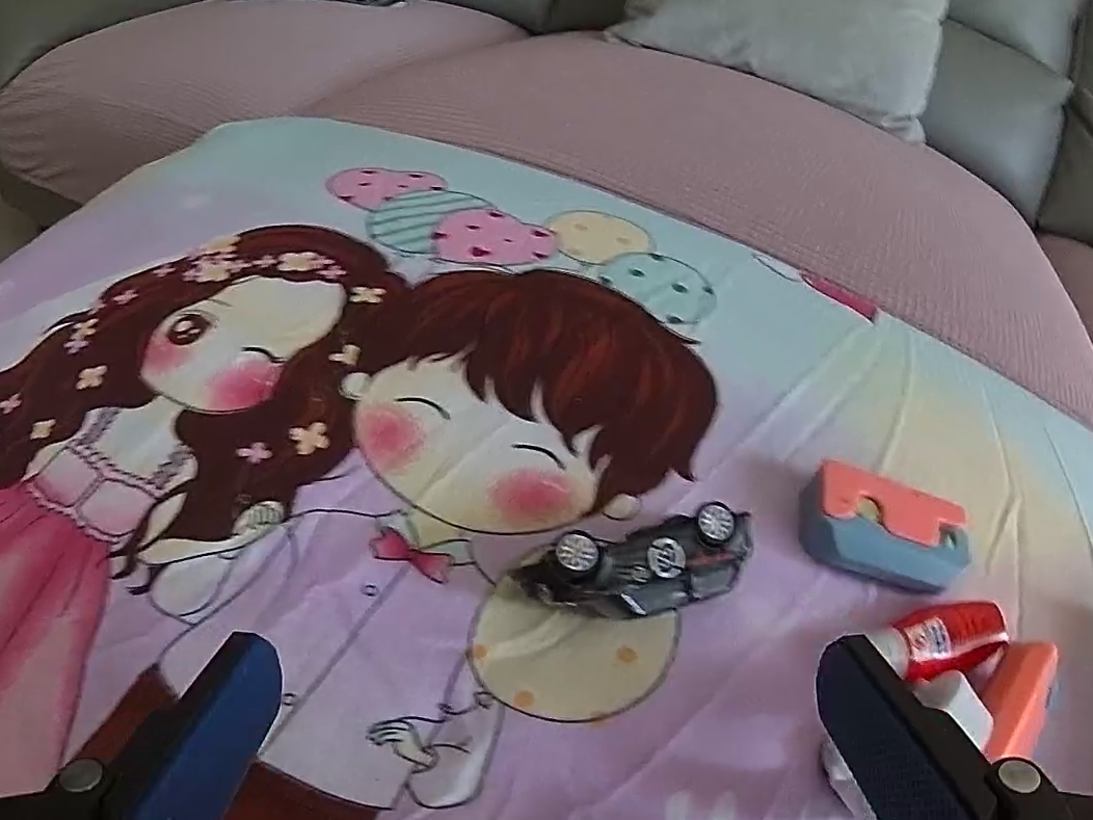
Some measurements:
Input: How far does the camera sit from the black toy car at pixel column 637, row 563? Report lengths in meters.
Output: Approximately 0.176 m.
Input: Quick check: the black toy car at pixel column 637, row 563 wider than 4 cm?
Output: Nope.
